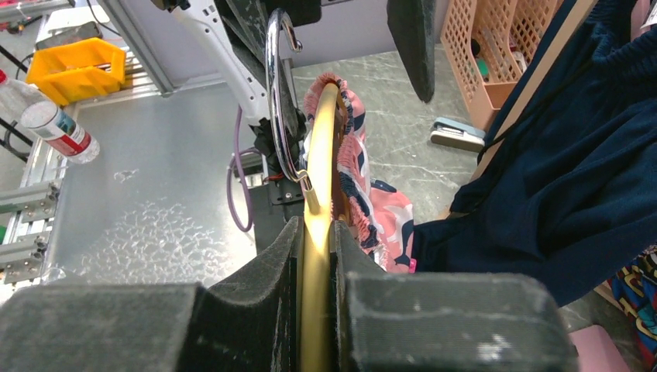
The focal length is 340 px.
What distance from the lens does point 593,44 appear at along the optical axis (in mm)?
307

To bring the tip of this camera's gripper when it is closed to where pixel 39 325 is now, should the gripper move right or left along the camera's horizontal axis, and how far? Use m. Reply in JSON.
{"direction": "left", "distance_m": 0.022}

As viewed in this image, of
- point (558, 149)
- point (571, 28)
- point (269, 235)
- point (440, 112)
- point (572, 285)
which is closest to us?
point (572, 285)

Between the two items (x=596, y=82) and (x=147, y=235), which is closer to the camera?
(x=596, y=82)

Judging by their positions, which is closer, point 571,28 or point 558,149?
point 571,28

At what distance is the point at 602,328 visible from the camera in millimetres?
506

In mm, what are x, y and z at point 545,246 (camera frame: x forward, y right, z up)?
(277, 176, -51)

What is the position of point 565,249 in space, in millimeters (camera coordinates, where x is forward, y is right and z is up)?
(251, 174, -49)

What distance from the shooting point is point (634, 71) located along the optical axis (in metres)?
0.235

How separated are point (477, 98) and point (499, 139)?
0.804 ft

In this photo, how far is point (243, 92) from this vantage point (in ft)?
1.665

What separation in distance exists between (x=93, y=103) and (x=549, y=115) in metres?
0.919

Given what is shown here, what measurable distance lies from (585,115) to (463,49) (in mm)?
450

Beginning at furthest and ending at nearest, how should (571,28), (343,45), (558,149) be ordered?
(343,45)
(558,149)
(571,28)

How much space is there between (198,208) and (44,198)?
0.996ft

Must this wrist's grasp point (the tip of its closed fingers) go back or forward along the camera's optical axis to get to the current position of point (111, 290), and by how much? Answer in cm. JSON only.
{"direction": "back", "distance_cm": 11.6}

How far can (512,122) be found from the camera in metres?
0.439

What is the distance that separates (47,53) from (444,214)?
95.4 cm

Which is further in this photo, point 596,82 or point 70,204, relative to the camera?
point 70,204

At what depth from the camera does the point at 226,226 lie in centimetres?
61.6

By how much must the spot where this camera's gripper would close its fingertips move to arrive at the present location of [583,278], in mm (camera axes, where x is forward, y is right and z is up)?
(95, 188, -50)

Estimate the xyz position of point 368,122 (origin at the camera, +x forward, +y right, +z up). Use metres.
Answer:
(0.726, 0.073, 0.133)

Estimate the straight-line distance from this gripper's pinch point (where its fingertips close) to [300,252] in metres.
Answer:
0.036

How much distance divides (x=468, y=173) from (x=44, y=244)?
2.653ft

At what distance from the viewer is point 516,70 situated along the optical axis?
67.1 cm

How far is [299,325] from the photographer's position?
10.4 centimetres

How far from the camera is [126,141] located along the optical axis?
72.4 cm
